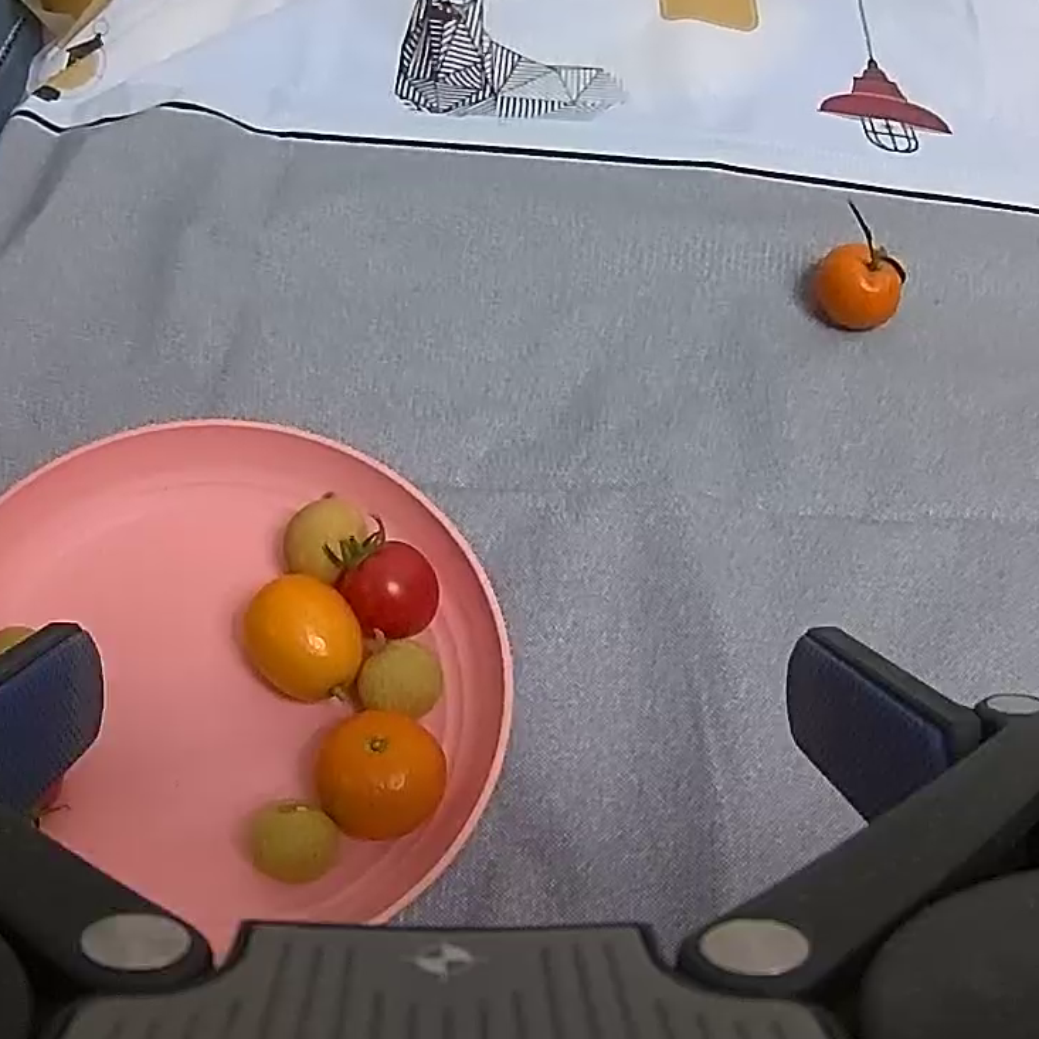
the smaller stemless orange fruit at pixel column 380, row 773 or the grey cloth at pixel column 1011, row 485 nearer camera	The smaller stemless orange fruit
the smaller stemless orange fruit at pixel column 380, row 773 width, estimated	1.5 in
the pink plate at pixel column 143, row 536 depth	14.2 in
